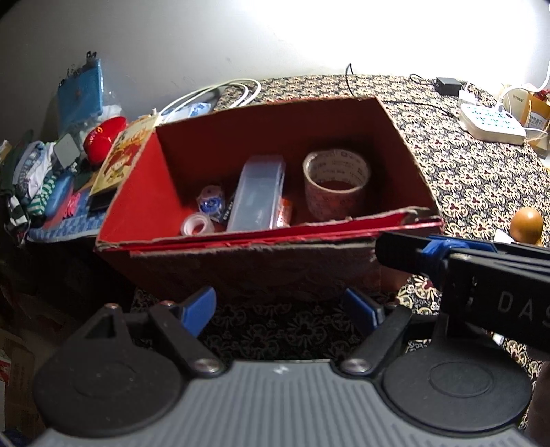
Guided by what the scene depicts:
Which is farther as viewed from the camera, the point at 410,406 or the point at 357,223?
the point at 357,223

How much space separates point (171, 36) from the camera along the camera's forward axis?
48.4 centimetres

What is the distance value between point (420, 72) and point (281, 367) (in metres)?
0.750

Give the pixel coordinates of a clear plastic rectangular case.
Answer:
[257,193]

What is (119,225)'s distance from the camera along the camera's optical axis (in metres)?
0.215

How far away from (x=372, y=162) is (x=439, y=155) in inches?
6.19

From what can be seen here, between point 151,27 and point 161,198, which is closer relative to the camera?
point 161,198

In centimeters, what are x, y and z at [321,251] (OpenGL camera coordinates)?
(2.4, -1.4, -16.2)

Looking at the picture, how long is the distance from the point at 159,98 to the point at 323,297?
0.738 metres

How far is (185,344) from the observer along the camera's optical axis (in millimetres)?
68

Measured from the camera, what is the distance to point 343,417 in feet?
0.137

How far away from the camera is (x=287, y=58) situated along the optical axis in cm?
55.4

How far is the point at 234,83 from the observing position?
1.955 feet

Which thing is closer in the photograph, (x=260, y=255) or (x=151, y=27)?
(x=260, y=255)

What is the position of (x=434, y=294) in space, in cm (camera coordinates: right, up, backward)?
(16.9, -7.3, -24.5)

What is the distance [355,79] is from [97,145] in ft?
2.162

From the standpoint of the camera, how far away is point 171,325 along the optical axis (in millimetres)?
78

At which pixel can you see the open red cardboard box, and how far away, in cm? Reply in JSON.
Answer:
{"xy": [144, 193], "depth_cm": 26.5}

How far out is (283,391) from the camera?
0.167ft
